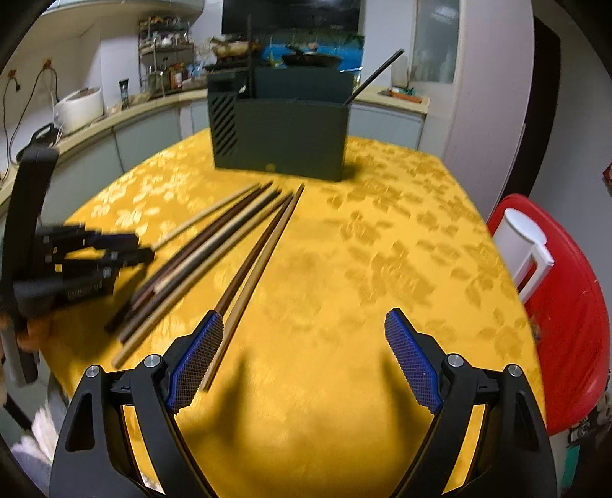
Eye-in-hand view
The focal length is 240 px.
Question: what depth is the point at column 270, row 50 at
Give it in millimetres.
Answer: Roughly 1098 mm.

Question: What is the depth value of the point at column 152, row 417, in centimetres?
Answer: Roughly 4 cm.

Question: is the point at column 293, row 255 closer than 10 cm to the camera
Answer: No.

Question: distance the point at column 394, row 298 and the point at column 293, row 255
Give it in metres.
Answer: Roughly 0.10 m.

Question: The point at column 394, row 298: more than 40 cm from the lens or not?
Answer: No.

